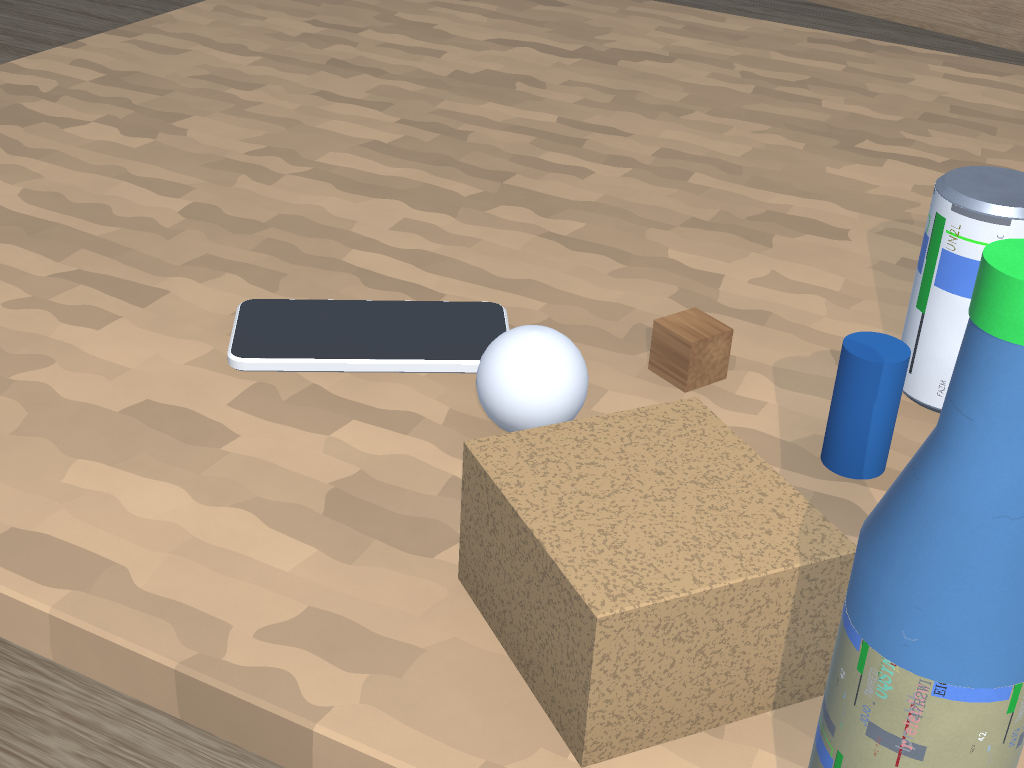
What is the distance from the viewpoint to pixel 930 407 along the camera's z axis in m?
0.742

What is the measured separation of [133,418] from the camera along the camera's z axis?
0.697 metres

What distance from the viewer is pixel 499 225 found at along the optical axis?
3.072 ft

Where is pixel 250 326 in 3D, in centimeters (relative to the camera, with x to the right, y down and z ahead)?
(-14.7, -3.2, 77.2)

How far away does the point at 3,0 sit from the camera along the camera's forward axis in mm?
3879

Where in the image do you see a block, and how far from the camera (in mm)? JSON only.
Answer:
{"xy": [690, 349], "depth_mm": 736}

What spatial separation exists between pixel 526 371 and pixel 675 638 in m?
0.208

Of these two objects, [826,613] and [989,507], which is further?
[826,613]

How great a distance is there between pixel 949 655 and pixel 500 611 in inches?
8.54

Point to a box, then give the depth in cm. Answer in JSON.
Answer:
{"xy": [649, 574], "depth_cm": 48.9}

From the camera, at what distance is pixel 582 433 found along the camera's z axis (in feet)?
1.870

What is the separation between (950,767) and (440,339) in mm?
432

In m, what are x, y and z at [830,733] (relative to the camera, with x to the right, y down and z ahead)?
(0.098, 0.107, 0.421)

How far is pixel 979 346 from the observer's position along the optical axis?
0.355m

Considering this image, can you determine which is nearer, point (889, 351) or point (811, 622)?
point (811, 622)

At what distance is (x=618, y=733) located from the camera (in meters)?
0.502

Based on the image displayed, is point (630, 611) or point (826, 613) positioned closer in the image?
point (630, 611)

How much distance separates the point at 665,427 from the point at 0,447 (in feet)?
1.070

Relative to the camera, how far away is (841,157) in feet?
3.579
